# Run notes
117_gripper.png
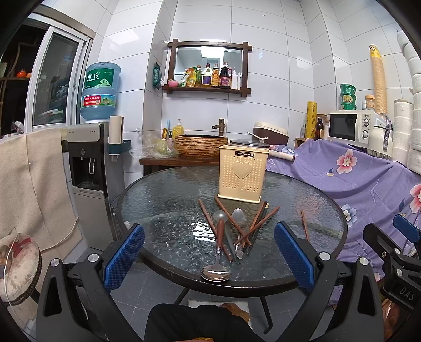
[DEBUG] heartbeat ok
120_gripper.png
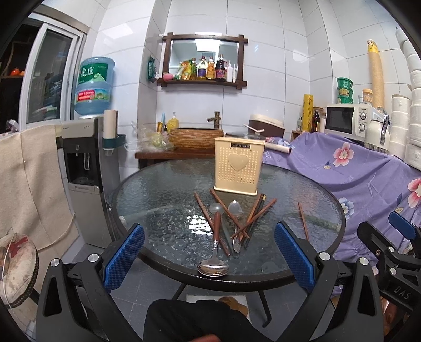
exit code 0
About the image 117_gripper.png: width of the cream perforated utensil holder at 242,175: 132 mm
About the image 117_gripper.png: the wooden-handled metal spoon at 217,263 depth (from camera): 243 mm
